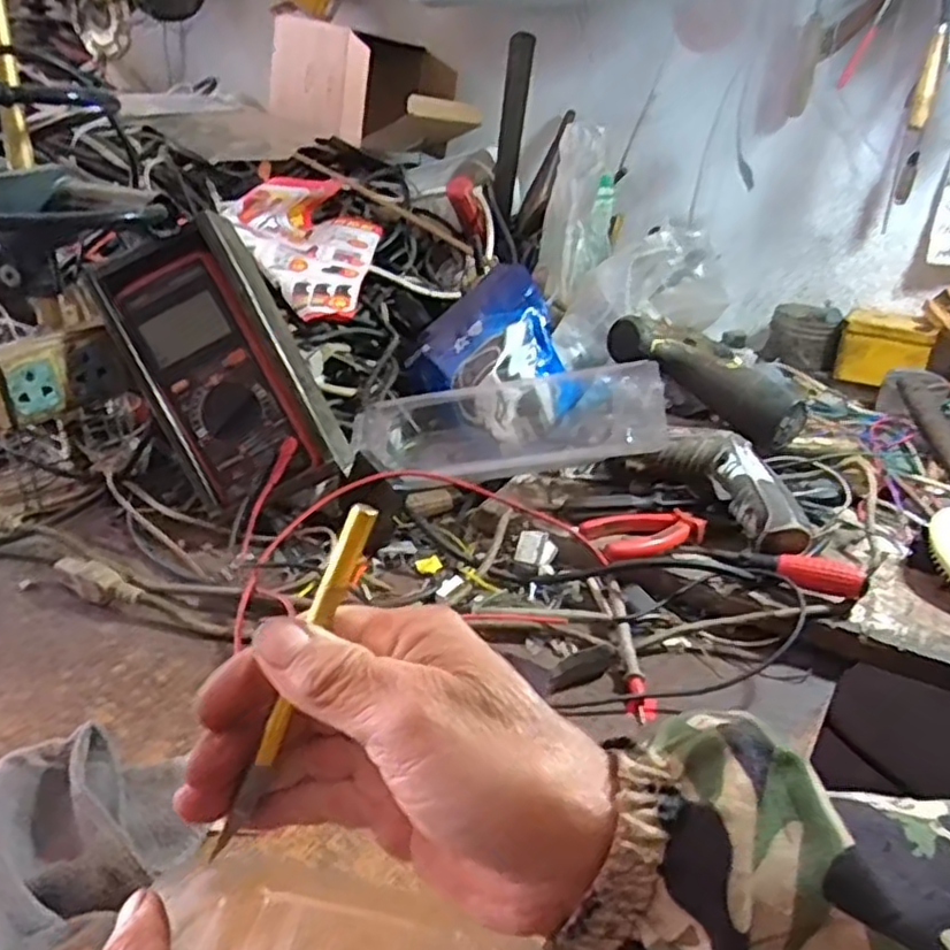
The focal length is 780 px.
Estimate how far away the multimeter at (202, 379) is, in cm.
58.6
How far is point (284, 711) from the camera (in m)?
0.26
